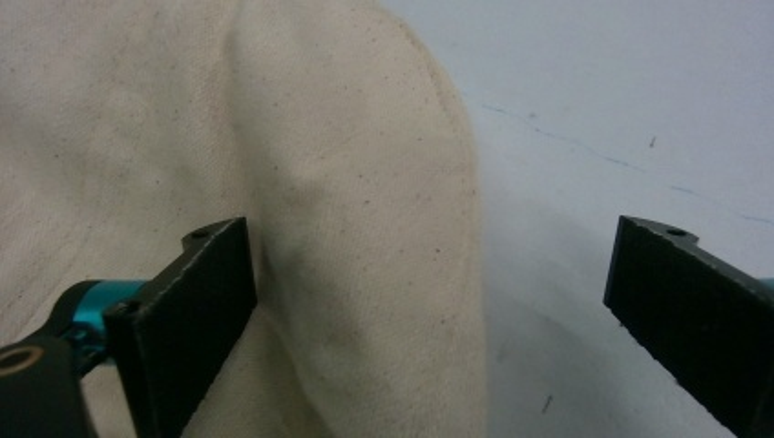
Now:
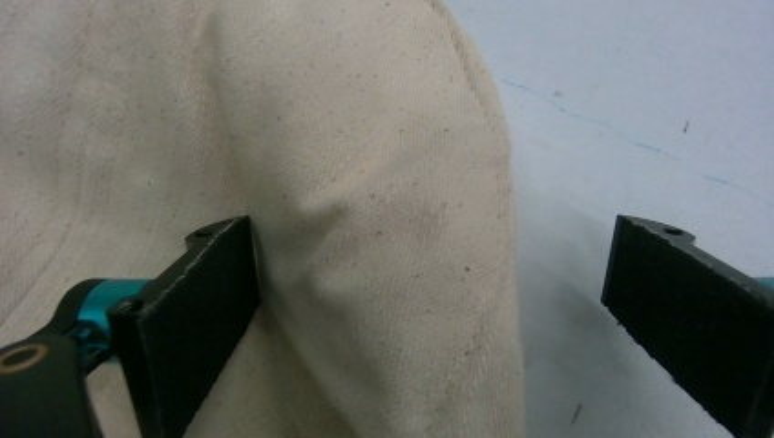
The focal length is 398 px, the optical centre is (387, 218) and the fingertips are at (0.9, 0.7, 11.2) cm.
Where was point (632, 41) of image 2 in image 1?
[600, 67]
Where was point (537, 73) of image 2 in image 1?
[514, 98]
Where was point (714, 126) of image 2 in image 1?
[679, 142]
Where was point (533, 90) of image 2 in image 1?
[510, 113]
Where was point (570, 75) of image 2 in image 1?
[543, 100]
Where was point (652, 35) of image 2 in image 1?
[619, 62]
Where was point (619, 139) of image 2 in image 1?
[590, 155]
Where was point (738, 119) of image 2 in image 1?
[701, 135]
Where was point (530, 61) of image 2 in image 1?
[507, 87]
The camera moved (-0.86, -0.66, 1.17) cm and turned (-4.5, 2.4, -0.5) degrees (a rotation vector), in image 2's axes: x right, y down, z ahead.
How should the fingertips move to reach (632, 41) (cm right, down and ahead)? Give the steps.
In image 1: (600, 67)
Lens distortion: small
Without the rotation = (600, 67) rotated by (4.5, -2.4, 0.5) degrees = (587, 36)
Disparity in x = 587 - 632 = -45 px
Pixels from centre = 587 - 387 = 200 px
Depth = (focal length * move right - pixels from centre * move ahead) / disparity = (398 * (-0.86) - 200 * 1.17) / (-45) = (-342.28 - 234) / (-45) = -576.28 / (-45) = 12.8 cm
Right of the camera ~ 8.0 cm
Down from the camera ~ -5.8 cm
Offset = (right, down, depth) - fingertips = (8.0, -5.8, 12.8) - (0.9, 0.7, 11.2) = (7.1, -6.5, 1.6) cm
Is that point where the fingertips would close? no
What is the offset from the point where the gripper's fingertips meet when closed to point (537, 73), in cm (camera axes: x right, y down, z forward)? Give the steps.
In image 1: (514, 98)
Lens distortion: small
Without the rotation = (514, 98) rotated by (4.5, -2.4, 0.5) degrees = (500, 66)
Disparity in x = 500 - 537 = -37 px
Pixels from centre = 500 - 387 = 113 px
Depth = (focal length * move right - pixels from centre * move ahead) / disparity = (398 * (-0.86) - 113 * 1.17) / (-37) = (-342.28 - 132.21) / (-37) = -474.49 / (-37) = 12.8 cm
Right of the camera = (x - centre x) * depth / focal length = (537 - 387) * 12.8 / 398 = 4.8 cm
Down from the camera = (y - centre y) * depth / focal length = (73 - 218) * 12.8 / 398 = -4.7 cm
Offset = (right, down, depth) - fingertips = (4.8, -4.7, 12.8) - (0.9, 0.7, 11.2) = (3.9, -5.4, 1.6) cm
Is that point where the fingertips would close? no
